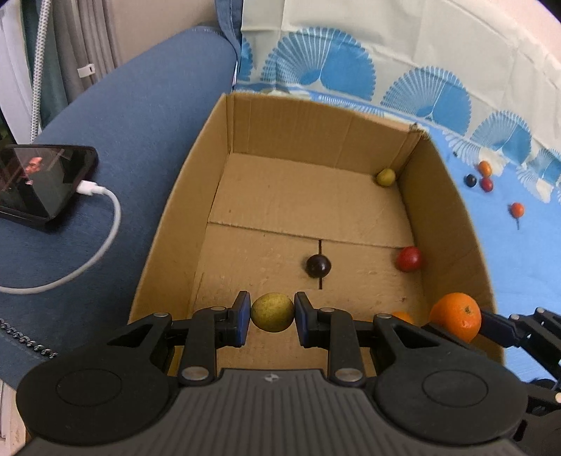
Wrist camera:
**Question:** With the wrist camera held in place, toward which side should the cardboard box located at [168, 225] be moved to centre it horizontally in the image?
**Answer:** right

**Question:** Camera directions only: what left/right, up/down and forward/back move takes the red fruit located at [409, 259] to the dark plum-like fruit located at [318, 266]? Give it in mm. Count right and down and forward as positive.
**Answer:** (-112, 4, -9)

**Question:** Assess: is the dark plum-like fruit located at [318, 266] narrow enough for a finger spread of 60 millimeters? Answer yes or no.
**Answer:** Yes.

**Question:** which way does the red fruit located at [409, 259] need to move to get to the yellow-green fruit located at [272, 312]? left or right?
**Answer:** left

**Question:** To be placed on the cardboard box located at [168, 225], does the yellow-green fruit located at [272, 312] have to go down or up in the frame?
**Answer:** up

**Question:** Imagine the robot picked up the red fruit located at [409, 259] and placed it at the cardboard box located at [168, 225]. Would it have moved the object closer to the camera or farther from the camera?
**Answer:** closer

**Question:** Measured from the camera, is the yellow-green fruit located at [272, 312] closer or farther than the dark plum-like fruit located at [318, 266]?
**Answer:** closer

